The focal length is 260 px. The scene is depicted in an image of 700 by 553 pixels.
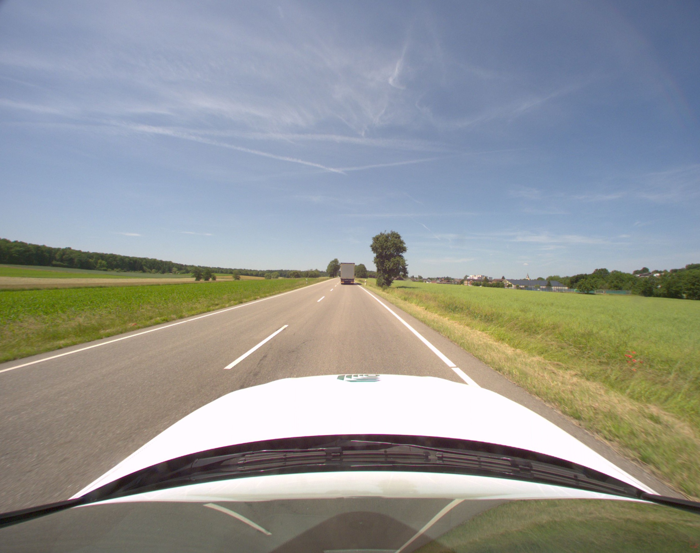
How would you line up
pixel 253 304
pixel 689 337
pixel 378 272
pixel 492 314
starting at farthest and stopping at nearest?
pixel 378 272 > pixel 253 304 > pixel 492 314 > pixel 689 337

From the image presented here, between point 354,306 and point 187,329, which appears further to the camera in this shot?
point 354,306

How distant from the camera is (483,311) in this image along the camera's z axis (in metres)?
13.9

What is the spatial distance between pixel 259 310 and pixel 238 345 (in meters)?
6.32

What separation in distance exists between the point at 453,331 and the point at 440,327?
54 cm

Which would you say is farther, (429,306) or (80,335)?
(429,306)

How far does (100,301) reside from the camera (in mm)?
24084

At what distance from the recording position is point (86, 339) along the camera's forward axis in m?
6.58

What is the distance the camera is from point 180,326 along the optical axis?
8.36 metres

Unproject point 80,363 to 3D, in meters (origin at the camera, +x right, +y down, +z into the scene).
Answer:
(-5.05, 1.61, 4.83)

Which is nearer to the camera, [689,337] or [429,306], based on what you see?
[689,337]

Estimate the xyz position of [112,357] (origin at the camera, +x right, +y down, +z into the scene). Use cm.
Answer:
(-477, 161, 515)

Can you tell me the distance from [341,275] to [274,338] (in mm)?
39985

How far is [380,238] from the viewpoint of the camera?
4364 centimetres

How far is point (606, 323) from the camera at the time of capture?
1047 centimetres

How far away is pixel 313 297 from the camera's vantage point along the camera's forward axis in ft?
62.3

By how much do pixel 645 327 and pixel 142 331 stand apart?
17.7 metres

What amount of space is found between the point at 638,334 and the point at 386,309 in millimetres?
8493

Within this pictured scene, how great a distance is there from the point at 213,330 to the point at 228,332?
661 mm

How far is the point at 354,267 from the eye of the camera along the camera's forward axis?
1838 inches

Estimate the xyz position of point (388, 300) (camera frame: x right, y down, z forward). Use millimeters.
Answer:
(2182, 1625, 16907)

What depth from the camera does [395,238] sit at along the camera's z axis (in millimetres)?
43964

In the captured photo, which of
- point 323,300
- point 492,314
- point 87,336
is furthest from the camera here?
point 323,300
